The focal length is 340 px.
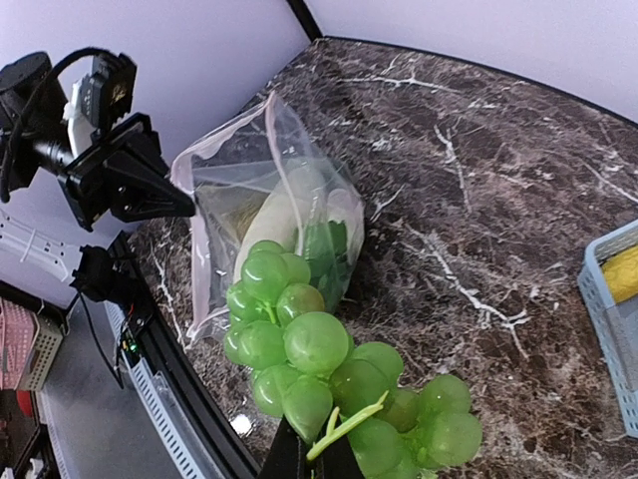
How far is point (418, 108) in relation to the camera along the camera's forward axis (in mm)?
525

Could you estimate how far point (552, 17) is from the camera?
0.34m

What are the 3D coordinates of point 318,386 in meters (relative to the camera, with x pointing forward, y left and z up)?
(0.083, -0.002, -0.038)

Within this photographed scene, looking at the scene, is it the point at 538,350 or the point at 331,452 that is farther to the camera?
the point at 538,350

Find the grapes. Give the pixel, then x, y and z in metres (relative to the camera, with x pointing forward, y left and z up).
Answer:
[323, 364], at (0.088, -0.004, -0.033)

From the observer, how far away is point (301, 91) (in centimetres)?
69.0

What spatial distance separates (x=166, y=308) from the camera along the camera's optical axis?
1.865 feet

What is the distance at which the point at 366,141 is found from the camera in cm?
54.1

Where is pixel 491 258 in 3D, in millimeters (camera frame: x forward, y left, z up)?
(369, -218, -22)

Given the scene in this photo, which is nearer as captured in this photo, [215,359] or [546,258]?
[546,258]

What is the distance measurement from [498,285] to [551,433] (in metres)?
0.18

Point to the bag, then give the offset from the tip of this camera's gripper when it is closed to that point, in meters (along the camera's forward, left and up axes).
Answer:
(224,199), offset (0.162, 0.065, 0.083)

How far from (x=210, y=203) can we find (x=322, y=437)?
0.21 metres

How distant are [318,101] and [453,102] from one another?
269 millimetres

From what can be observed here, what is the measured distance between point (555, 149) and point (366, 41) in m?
0.50

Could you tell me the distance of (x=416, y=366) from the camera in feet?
1.16

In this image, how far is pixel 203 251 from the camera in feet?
0.87

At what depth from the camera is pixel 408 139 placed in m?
0.51

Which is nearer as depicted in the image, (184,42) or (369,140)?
(369,140)
